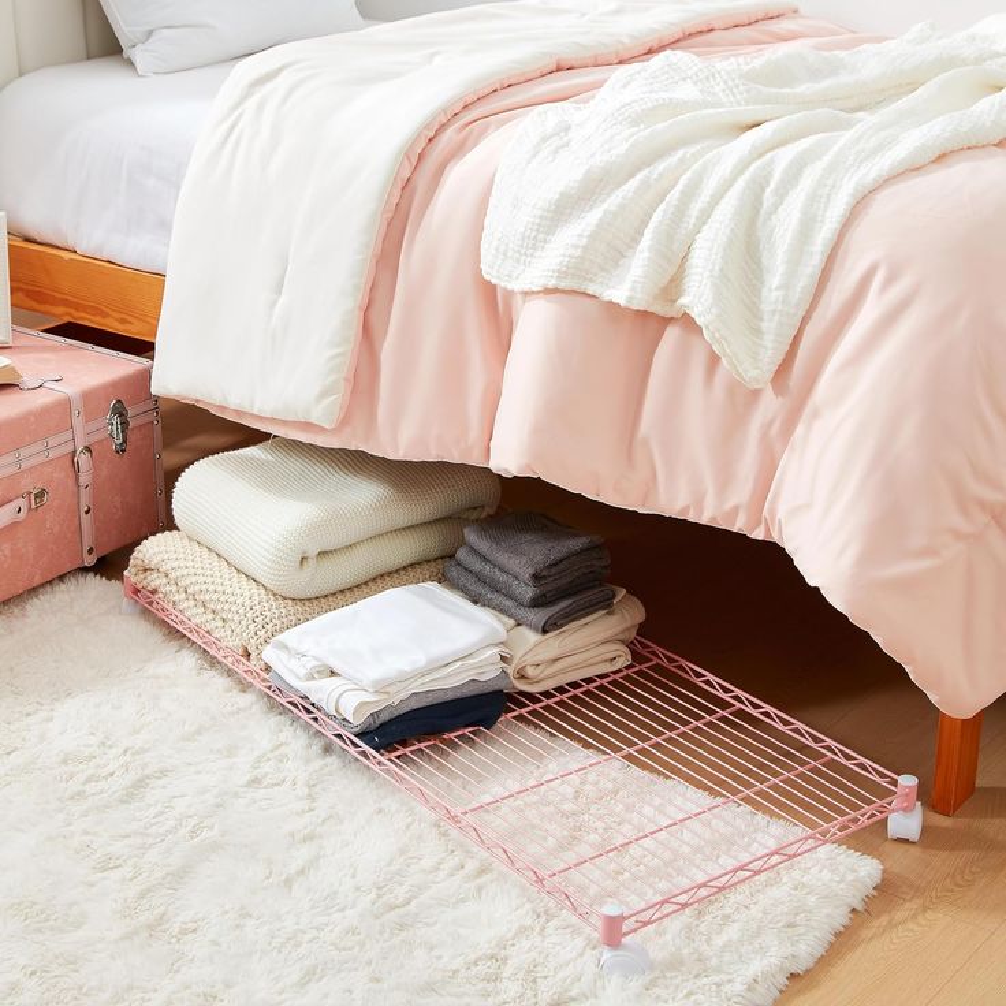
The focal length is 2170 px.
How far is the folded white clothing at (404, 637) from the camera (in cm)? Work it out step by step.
Endpoints: (268, 649), (509, 622)
Physical size ≈ 28.4 cm
Apparent size = √((509 − 268)² + (649 − 622)²) = 243 px
Depth = focal length × physical size ÷ apparent size = 2170 × 28.4 ÷ 243 = 253.6 cm
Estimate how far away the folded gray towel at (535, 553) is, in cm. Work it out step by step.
Endpoints: (474, 522), (603, 572)
Physical size ≈ 16.9 cm
Apparent size = √((603 − 474)² + (572 − 522)²) = 138 px
Depth = focal length × physical size ÷ apparent size = 2170 × 16.9 ÷ 138 = 265.7 cm
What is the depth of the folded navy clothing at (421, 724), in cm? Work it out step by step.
Endpoints: (355, 737), (506, 705)
Physical size ≈ 17.9 cm
Apparent size = √((506 − 355)² + (737 − 705)²) = 154 px
Depth = focal length × physical size ÷ apparent size = 2170 × 17.9 ÷ 154 = 252.2 cm
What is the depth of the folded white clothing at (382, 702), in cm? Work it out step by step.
Endpoints: (272, 680), (511, 683)
Physical size ≈ 27.6 cm
Apparent size = √((511 − 272)² + (683 − 680)²) = 239 px
Depth = focal length × physical size ÷ apparent size = 2170 × 27.6 ÷ 239 = 250.6 cm
